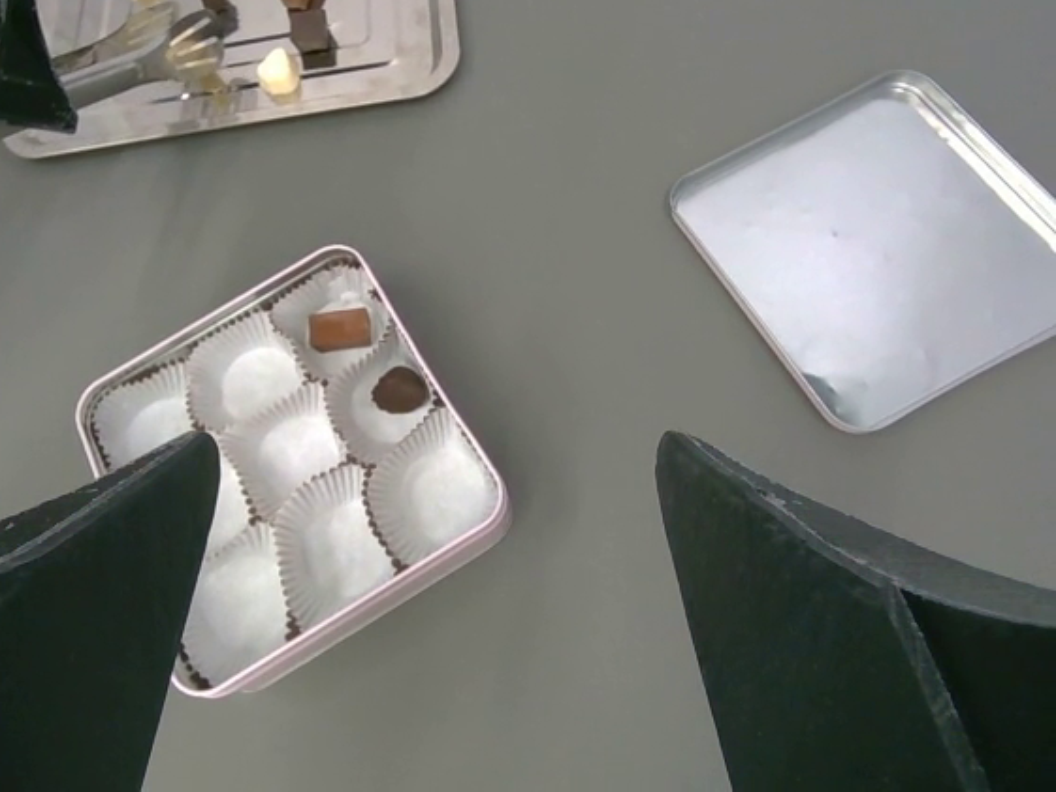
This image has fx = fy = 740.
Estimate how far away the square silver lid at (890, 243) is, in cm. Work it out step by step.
True size ≈ 18.6 cm
Edge pixels: (750, 321), (1024, 171)
Size in pixels = sqrt((1024 - 750)^2 + (321 - 171)^2) = 312 px
Depth = focal length * true size / size in pixels = 740 * 18.6 / 312 = 44.1 cm
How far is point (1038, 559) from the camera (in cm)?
35.8
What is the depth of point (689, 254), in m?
0.446
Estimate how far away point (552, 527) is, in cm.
39.6
